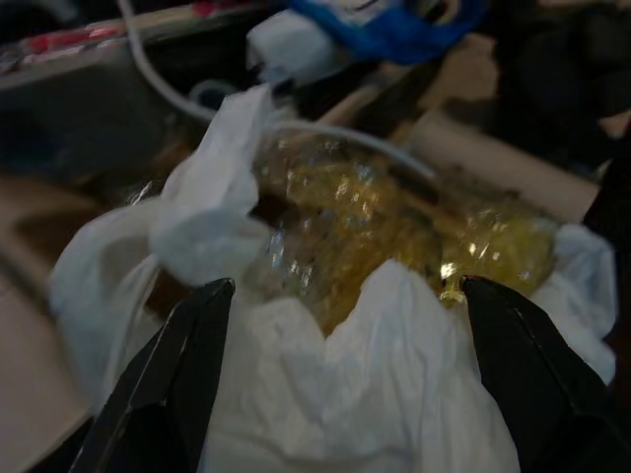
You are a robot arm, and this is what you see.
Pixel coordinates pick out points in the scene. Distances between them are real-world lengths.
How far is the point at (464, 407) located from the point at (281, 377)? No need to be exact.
4 centimetres

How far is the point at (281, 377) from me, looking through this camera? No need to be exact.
10 centimetres

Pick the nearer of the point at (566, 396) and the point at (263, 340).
The point at (566, 396)

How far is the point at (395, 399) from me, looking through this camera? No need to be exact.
9 centimetres

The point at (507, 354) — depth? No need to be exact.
8 centimetres

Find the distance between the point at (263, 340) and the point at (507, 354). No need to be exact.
6 centimetres

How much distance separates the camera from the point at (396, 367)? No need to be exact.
9 centimetres

